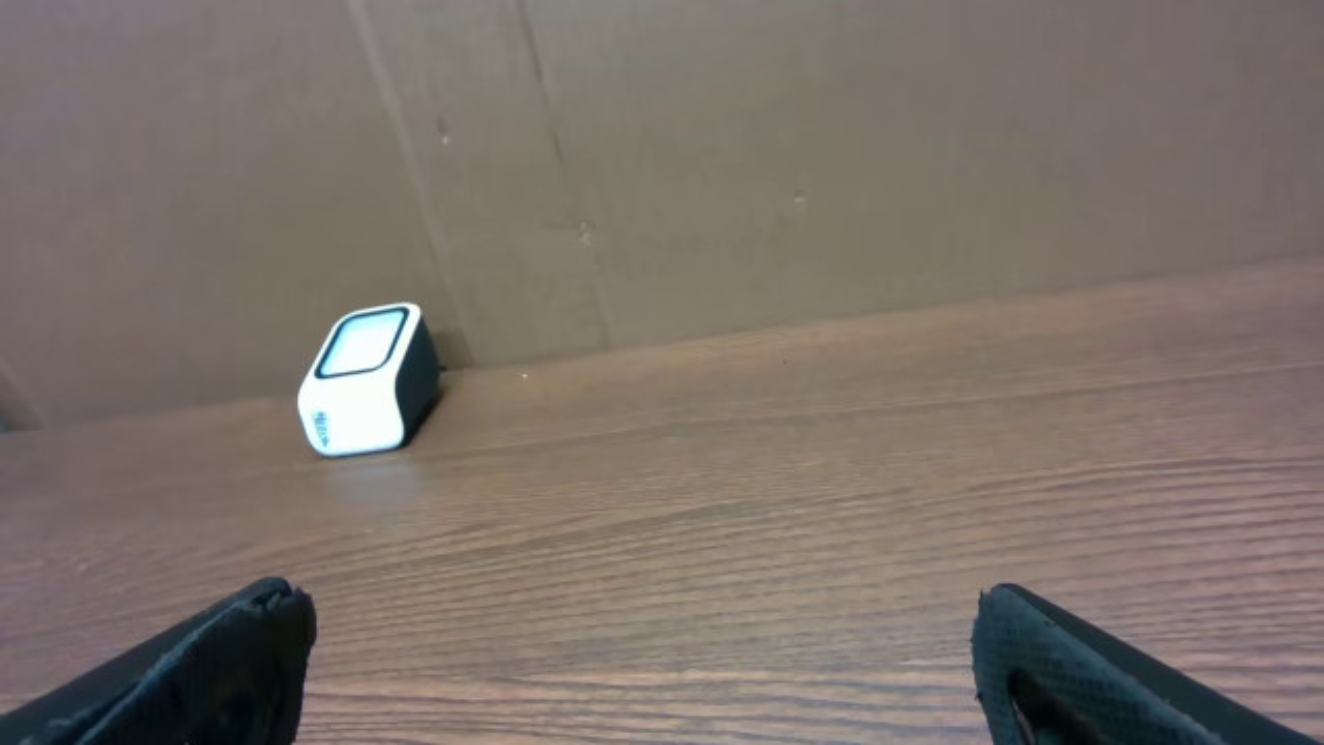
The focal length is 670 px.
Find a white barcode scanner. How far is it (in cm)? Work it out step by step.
Position in the image: (369, 392)
Opposite edges: (298, 395), (440, 366)
Apparent size = √((440 - 298)² + (395 - 366)²) = 145 px
Real size ≈ 12.2 cm
Depth = focal length × real size / apparent size = 670 × 12.2 / 145 = 56.4 cm
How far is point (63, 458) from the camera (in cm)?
70.3
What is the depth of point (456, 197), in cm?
61.7
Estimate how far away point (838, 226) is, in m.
0.578
